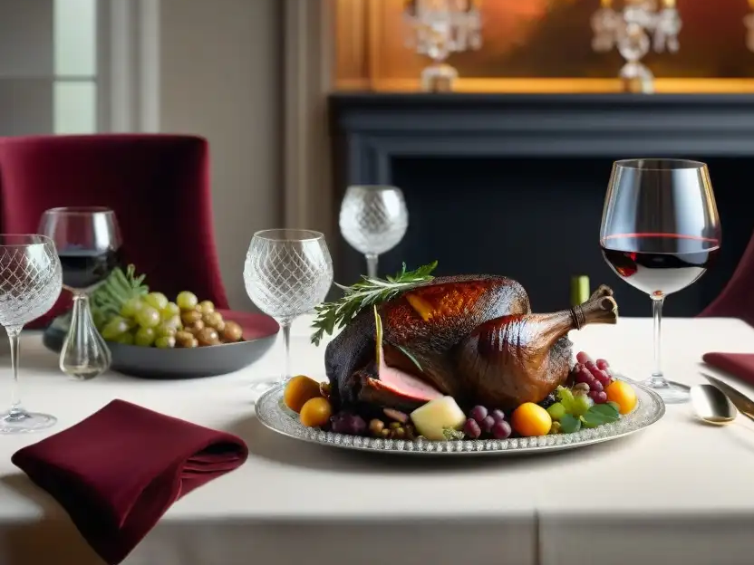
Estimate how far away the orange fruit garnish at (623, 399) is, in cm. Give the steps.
Edges: (610, 383), (634, 408)
Real size: about 3.1 cm
Apparent size = sqrt((634 - 610)^2 + (408 - 383)^2) = 35 px
Focal length: about 1100 px
Distance = focal length * real size / apparent size = 1100 * 3.1 / 35 = 97.4 cm
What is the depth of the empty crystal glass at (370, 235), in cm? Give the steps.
Edges: (373, 185), (373, 277)
Real size: about 14.0 cm
Apparent size = 277 - 185 = 92 px
Distance = focal length * real size / apparent size = 1100 * 14.0 / 92 = 167.4 cm
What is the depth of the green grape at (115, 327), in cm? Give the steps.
Edges: (123, 317), (108, 340)
Real size: about 3.0 cm
Apparent size = sqrt((123 - 108)^2 + (340 - 317)^2) = 27 px
Distance = focal length * real size / apparent size = 1100 * 3.0 / 27 = 122.2 cm
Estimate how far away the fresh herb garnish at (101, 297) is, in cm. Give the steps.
Edges: (61, 325), (135, 267)
Real size: about 10.9 cm
Apparent size = sqrt((135 - 61)^2 + (325 - 267)^2) = 94 px
Distance = focal length * real size / apparent size = 1100 * 10.9 / 94 = 127.6 cm
